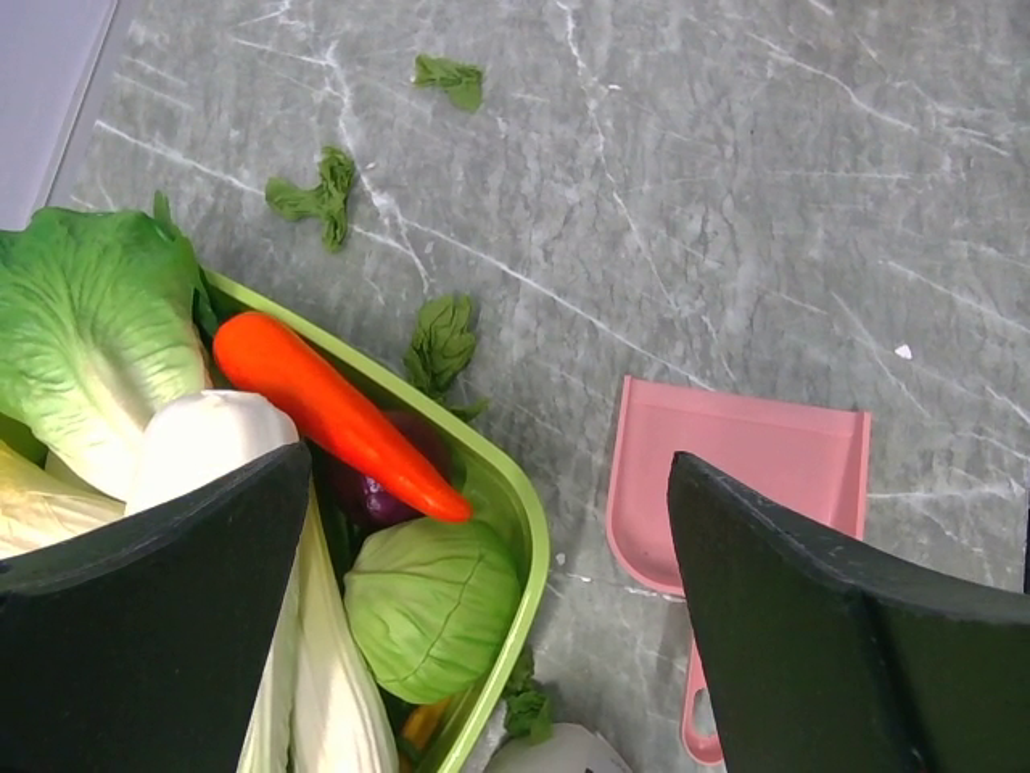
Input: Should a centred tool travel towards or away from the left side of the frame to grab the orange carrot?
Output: towards
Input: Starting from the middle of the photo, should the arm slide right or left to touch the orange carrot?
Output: left
